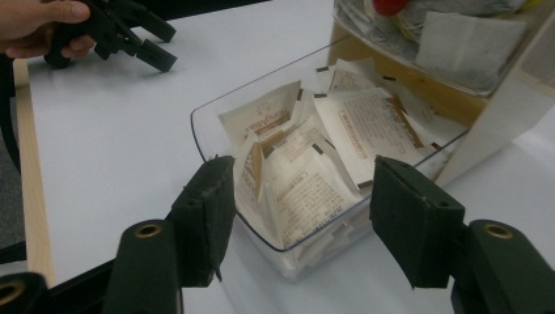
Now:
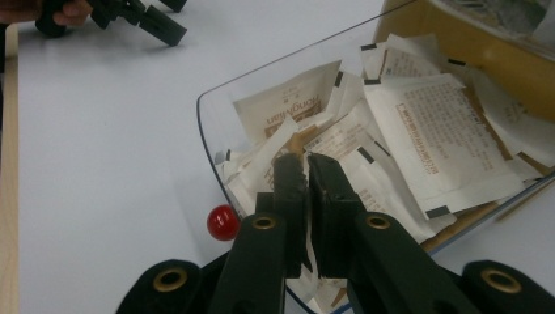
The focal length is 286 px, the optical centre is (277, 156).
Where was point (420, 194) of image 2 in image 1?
[354, 173]
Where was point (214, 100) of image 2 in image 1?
[203, 114]
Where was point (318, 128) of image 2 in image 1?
[284, 132]
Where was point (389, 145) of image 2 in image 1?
[333, 141]
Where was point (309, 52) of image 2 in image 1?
[275, 75]
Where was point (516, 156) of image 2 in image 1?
[429, 145]
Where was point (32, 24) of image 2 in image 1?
[41, 58]
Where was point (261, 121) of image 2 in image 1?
[241, 129]
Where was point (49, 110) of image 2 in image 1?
[62, 130]
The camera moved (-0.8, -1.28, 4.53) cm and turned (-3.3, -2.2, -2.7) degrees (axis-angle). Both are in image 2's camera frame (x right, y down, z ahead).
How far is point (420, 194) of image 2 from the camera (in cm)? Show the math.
Same point in image 1: (354, 173)
Lens distortion: small
Without the rotation = (354, 173) rotated by (3.3, 2.2, 2.7) degrees = (365, 161)
Parallax in x = 365 − 420 = -55 px
Pixels from centre = 365 − 277 = 88 px
Depth = (focal length × move right − pixels from centre × move ahead) / parallax = (286 × (-0.8) − 88 × 4.53) / (-55) = (-228.8 − 398.64) / (-55) = -627.44 / (-55) = 11.4 cm
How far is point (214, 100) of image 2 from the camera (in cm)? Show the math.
Same point in image 1: (203, 114)
Lens distortion: small
Without the rotation = (203, 114) rotated by (3.3, 2.2, 2.7) degrees = (216, 94)
Parallax in y = 94 − 100 = -6 px, too small to triangulate
Depth by eye ≈ 15.1 cm
